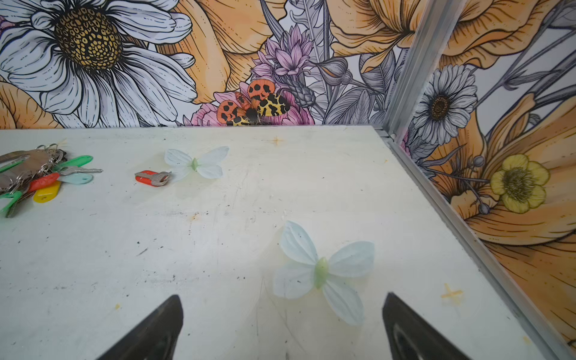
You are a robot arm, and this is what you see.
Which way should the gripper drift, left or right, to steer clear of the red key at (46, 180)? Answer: Right
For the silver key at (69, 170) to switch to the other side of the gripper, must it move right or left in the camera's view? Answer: Right
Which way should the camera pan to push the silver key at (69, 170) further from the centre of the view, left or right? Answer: Right
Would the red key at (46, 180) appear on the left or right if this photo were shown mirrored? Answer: Right
